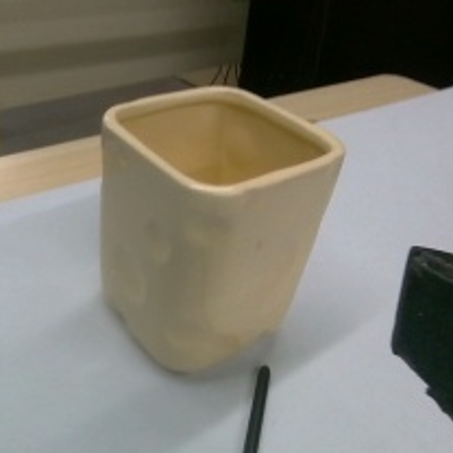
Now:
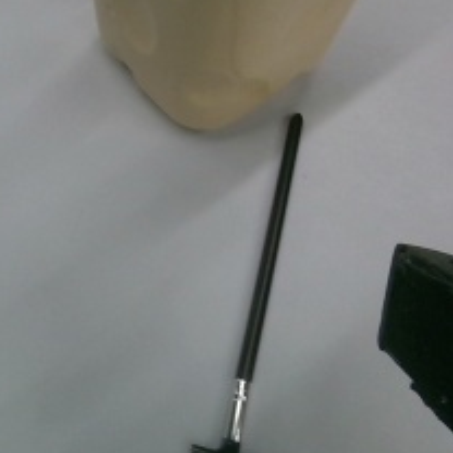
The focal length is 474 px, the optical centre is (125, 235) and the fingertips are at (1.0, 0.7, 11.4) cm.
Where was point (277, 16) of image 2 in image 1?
[235, 281]
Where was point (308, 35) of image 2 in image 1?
[264, 300]
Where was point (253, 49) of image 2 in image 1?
[219, 304]
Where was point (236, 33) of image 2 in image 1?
[204, 290]
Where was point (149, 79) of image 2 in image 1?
[139, 326]
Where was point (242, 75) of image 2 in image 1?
[214, 327]
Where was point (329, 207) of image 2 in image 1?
out of view
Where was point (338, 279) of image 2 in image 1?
out of view
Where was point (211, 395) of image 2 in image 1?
out of view
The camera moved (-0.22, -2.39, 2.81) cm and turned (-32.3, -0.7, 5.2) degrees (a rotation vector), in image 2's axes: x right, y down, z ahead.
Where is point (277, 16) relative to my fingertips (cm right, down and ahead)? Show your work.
Match in image 1: (235, 281)
Lens distortion: small, but the point shifts too little to triangulate reliably
Depth by eye ≈ 14.4 cm
Right of the camera = (x − centre x) × depth / focal length = (277 − 125) × 14.4 / 474 = 4.6 cm
Down from the camera = (y − centre y) × depth / focal length = (16 − 235) × 14.4 / 474 = -6.7 cm
From the fingertips = (right, down, depth) − fingertips = (4.6, -6.7, 14.4) − (1.0, 0.7, 11.4) = (3.6, -7.4, 3.0) cm
Between the fingers? no
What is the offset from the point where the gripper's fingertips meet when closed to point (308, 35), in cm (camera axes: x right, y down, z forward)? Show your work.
Match in image 1: (264, 300)
Lens distortion: small
Without the rotation = (264, 300) rotated by (32.3, 0.7, -5.2) degrees = (277, 4)
Disparity in x = 277 − 308 = -31 px
Pixels from centre = 277 − 125 = 152 px
Depth = (focal length × move right − pixels from centre × move ahead) / disparity = (474 × (-0.22) − 152 × 2.81) / (-31) = (-104.28 − 427.12) / (-31) = -531.4 / (-31) = 17.1 cm
Right of the camera = (x − centre x) × depth / focal length = (308 − 125) × 17.1 / 474 = 6.6 cm
Down from the camera = (y − centre y) × depth / focal length = (35 − 235) × 17.1 / 474 = -7.2 cm
From the fingertips = (right, down, depth) − fingertips = (6.6, -7.2, 17.1) − (1.0, 0.7, 11.4) = (5.6, -7.9, 5.7) cm
Between the fingers? no
